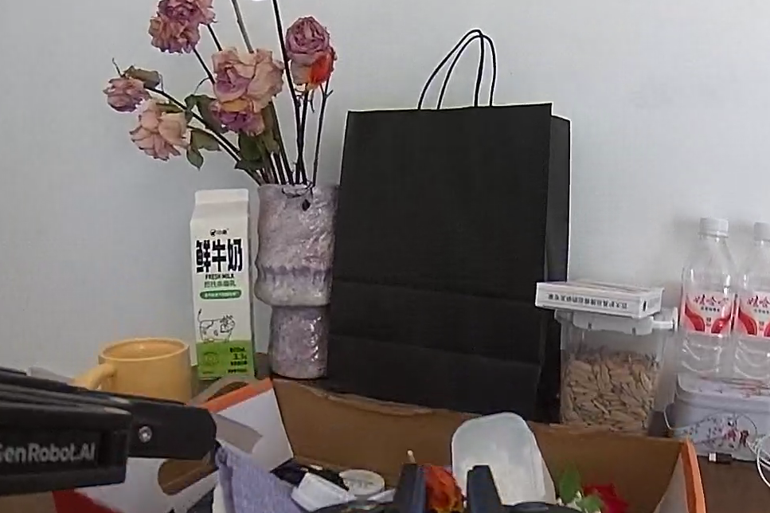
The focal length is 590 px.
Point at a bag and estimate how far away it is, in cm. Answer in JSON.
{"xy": [454, 201], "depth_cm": 61.2}
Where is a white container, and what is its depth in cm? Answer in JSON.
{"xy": [724, 417], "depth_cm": 51.4}
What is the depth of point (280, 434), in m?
0.47
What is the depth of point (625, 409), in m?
0.57
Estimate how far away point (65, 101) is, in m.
1.00
